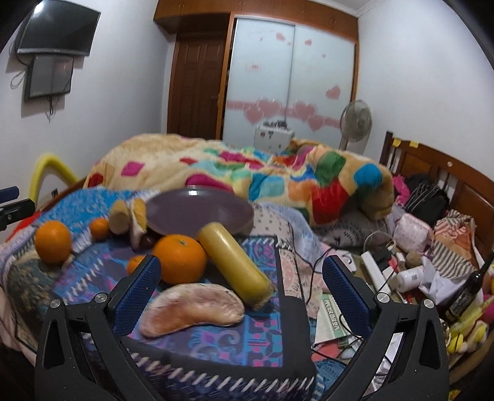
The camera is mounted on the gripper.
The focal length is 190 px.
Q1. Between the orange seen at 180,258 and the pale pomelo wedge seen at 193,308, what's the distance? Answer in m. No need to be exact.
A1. They're about 0.05m apart.

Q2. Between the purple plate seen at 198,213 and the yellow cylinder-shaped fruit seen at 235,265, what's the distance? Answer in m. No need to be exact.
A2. They're about 0.17m apart.

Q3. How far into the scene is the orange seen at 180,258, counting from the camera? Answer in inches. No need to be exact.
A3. It's 7in away.

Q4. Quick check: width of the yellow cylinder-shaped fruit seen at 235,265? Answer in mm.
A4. About 34mm.

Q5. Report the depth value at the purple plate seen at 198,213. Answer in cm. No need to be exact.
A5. 34cm, roughly.

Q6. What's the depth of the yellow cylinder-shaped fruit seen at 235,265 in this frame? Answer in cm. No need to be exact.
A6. Somewhere near 19cm.

